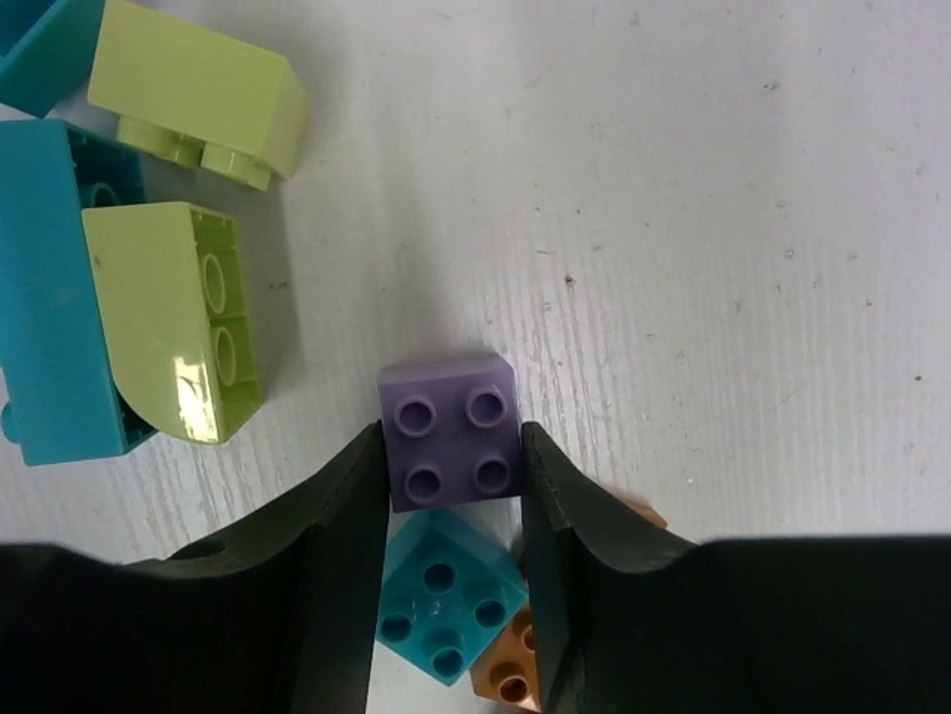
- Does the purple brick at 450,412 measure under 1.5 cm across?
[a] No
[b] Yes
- [a]
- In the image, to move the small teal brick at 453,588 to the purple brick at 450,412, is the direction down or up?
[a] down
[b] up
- [b]
